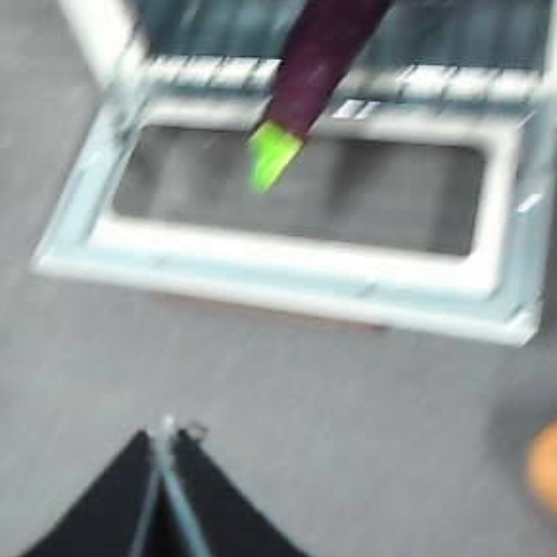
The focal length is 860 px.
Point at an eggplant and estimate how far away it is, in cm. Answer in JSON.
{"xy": [348, 2], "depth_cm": 48.9}
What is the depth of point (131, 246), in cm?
52.4
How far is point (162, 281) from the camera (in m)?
0.51
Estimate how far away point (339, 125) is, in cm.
55.1
